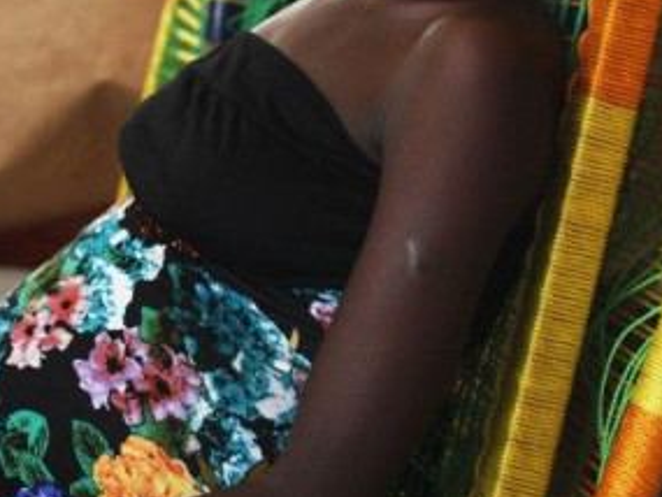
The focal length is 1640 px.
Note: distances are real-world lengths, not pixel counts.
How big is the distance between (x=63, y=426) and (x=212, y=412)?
4.3 inches

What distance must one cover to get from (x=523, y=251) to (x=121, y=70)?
7.13ft

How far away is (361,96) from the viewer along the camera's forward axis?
1154 mm

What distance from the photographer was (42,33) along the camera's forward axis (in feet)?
10.8

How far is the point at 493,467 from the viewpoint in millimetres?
1262

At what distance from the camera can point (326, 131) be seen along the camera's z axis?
115 cm

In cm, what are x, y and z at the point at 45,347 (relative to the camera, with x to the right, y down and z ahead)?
(-21, 7, 121)

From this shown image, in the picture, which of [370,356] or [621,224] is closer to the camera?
[370,356]

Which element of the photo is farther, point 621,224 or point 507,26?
point 621,224

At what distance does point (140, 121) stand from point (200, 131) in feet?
0.26

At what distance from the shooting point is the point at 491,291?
4.08ft

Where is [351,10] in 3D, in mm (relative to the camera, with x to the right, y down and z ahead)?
(16, -178, 1226)

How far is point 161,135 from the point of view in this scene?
121 centimetres

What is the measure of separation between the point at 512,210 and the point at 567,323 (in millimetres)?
151

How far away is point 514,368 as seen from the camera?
1.26 meters

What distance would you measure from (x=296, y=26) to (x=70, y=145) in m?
2.14

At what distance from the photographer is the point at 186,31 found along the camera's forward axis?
7.07 ft

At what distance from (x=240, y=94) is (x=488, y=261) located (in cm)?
23

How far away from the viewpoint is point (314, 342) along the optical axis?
119 centimetres

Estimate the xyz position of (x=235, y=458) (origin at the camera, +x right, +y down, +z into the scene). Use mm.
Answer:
(-69, 151, 1189)

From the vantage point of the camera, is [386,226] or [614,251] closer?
[386,226]
